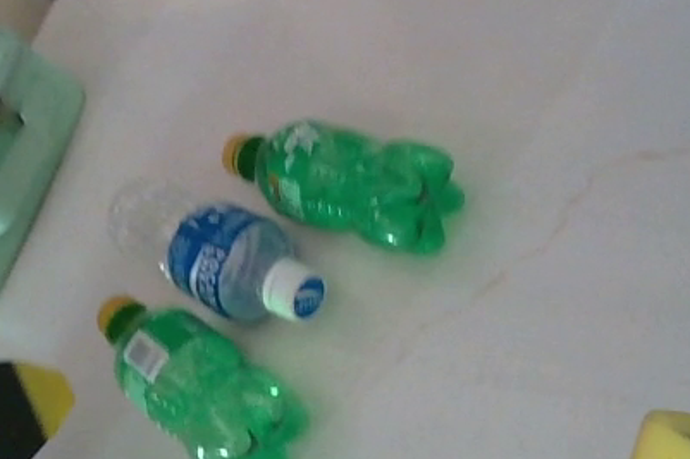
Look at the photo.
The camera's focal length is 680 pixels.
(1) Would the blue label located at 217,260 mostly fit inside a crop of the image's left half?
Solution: yes
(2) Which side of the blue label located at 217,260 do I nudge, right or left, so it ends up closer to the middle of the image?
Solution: left
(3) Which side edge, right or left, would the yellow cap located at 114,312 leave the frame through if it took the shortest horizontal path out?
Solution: left
